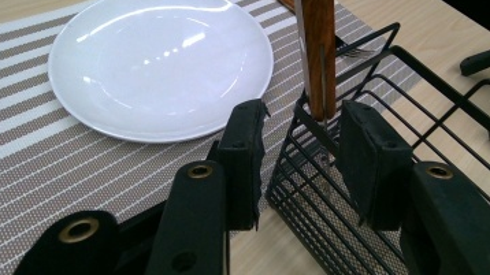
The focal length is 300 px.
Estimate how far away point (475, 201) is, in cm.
6.0
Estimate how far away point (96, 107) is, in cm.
24.7
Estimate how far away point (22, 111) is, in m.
0.243
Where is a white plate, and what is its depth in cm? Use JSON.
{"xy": [162, 58], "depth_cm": 29.5}
